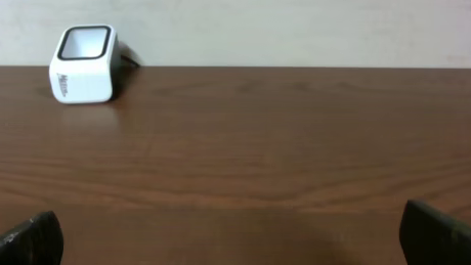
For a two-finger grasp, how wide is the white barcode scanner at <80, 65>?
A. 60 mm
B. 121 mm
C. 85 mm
C
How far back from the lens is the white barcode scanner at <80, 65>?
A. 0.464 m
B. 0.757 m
A
